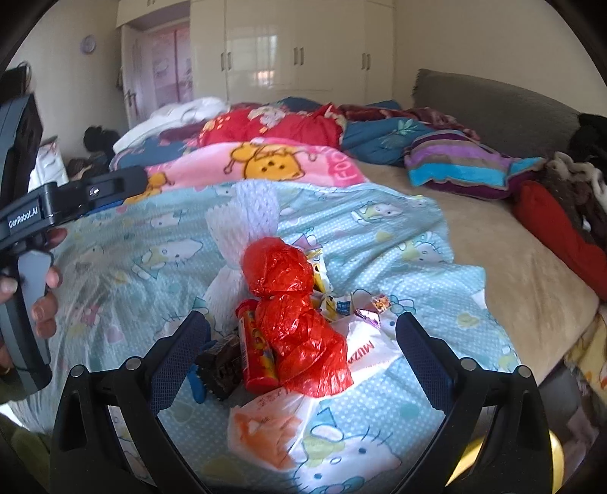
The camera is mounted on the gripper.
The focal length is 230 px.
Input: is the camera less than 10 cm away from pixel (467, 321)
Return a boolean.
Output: False
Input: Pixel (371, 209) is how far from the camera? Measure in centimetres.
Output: About 44.3 cm
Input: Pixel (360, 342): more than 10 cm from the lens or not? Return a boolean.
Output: True
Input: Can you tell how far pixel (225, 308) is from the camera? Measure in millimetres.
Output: About 247 mm
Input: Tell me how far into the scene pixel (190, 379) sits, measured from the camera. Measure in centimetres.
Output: About 18.0 cm
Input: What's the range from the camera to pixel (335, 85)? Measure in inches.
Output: About 86.2 in
